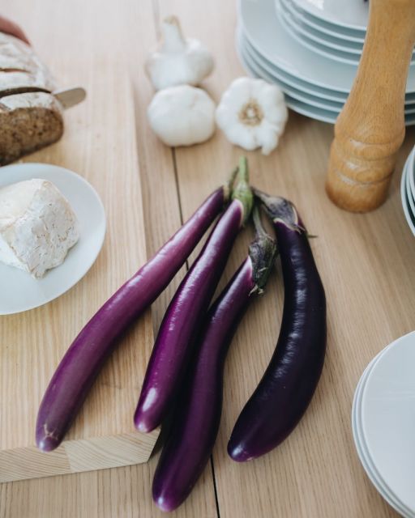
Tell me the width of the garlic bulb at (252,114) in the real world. About 2.3 inches.
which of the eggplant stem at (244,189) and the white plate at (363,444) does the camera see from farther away The eggplant stem.
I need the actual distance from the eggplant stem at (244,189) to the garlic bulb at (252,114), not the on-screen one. About 3.3 inches.
